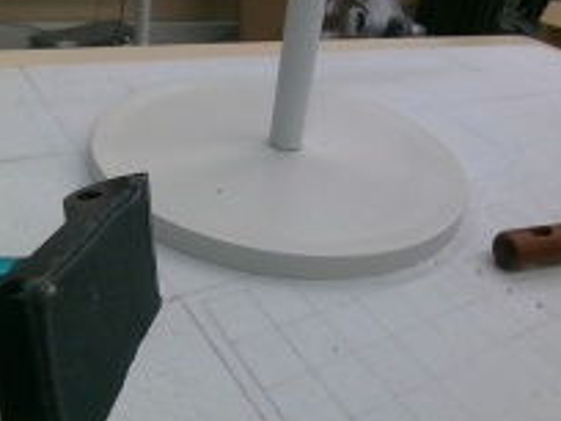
Report the depth value at the surface at [548, 249]. 11.2 in.
How far into the scene is the surface at [125, 97], counting from the camera? 14.6 in.
Looking at this photo, what's the depth of the surface at [380, 397]? 8.2 in.
Camera-to-surface at [518, 83] range? 22.0 in.
